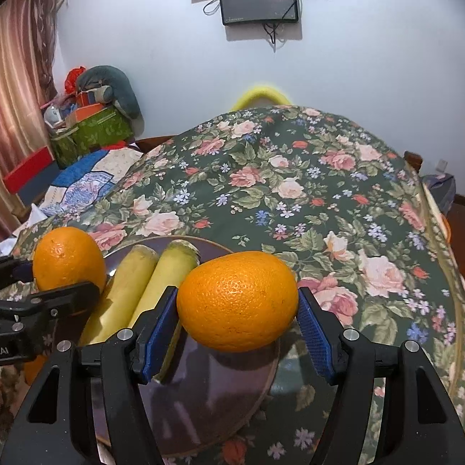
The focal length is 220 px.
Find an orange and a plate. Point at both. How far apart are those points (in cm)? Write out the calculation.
Orange: pixel (237, 302), depth ~ 9.2 cm
Plate: pixel (211, 391), depth ~ 12.0 cm
Offset across the image ~ 7.5 cm
Depth offset = 12.0 - 9.2 = 2.8 cm
Total distance = sqrt(offset across the image**2 + depth offset**2) = sqrt(7.5**2 + 2.8**2) = 8.0 cm
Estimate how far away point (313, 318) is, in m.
0.086
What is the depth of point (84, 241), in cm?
13.3
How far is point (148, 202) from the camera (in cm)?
29.8
